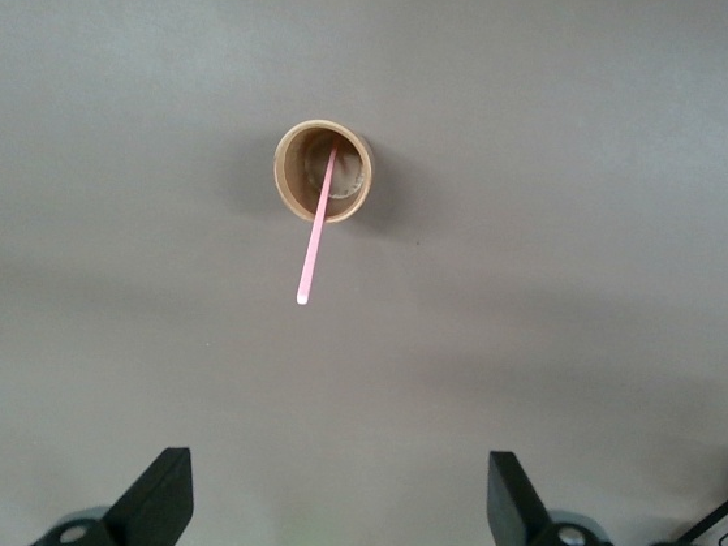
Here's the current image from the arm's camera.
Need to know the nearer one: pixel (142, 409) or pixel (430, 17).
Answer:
I'd say pixel (430, 17).
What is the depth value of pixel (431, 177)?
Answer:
About 0.533 m.
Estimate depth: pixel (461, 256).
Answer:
Pixel (461, 256) sits about 0.552 m away.
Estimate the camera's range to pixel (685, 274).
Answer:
The camera is 0.544 m from pixel (685, 274).
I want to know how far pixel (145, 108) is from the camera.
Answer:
Close to 0.531 m.
